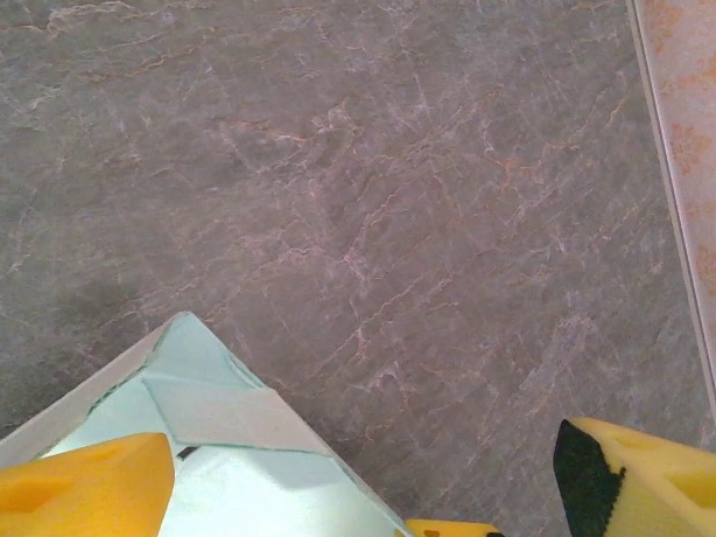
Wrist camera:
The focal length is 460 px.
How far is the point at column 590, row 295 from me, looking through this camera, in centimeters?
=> 37.7 cm.
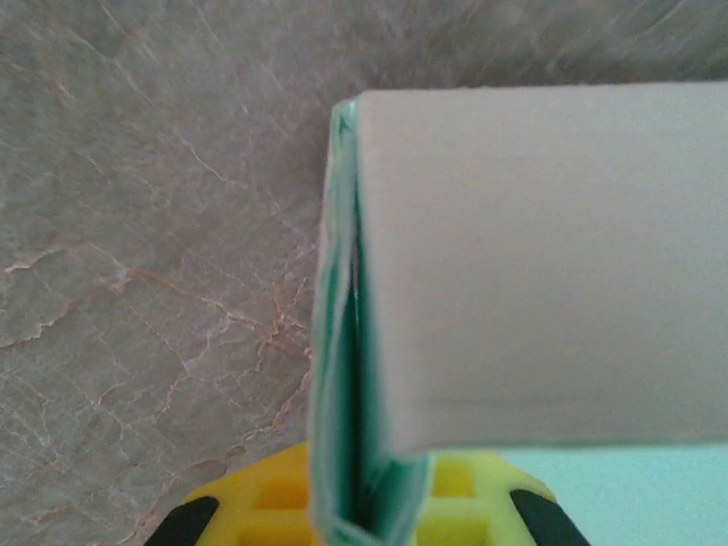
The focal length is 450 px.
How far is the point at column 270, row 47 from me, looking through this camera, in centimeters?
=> 11.1 cm.
